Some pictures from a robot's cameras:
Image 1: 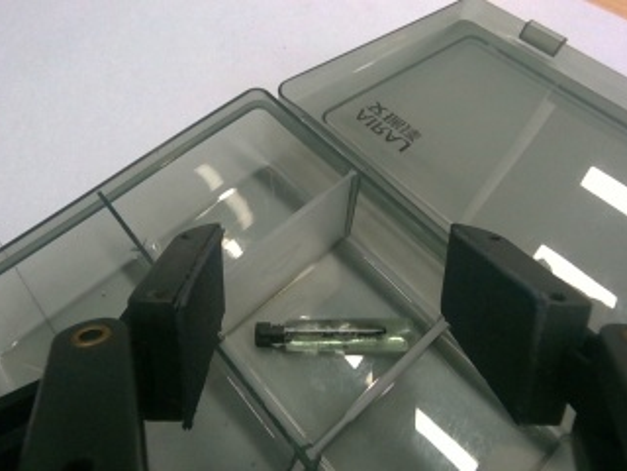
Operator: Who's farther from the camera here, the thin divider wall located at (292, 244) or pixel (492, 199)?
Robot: pixel (492, 199)
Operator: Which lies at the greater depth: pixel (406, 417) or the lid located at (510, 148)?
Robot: lid located at (510, 148)
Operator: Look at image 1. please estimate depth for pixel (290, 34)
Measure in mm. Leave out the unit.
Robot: 223
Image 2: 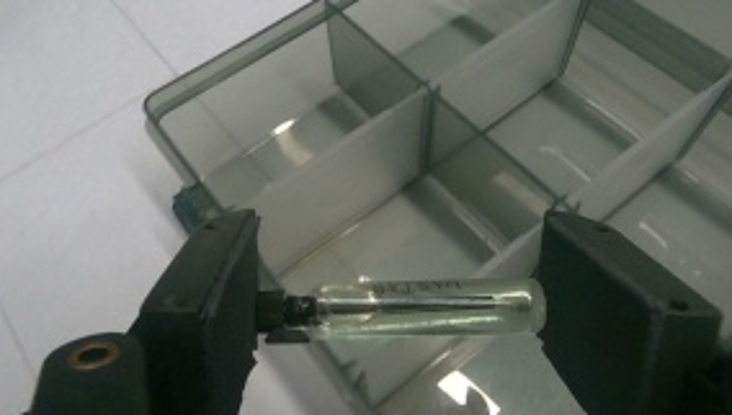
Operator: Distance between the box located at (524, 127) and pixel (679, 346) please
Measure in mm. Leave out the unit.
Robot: 134
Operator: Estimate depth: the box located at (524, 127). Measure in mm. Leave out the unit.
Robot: 192
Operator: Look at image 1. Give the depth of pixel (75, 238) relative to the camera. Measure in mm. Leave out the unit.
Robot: 160
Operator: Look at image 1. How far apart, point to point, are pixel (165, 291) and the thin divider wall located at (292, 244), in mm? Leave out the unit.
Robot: 69
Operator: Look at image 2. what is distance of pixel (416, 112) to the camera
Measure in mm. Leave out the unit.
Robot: 155
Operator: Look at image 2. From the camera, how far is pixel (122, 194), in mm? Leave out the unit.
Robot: 190
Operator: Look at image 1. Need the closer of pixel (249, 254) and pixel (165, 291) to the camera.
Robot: pixel (165, 291)
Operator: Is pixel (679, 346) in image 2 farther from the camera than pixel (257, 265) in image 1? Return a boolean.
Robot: False
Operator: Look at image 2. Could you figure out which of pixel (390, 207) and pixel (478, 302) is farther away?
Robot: pixel (390, 207)
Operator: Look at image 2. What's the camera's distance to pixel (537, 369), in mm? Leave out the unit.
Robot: 152
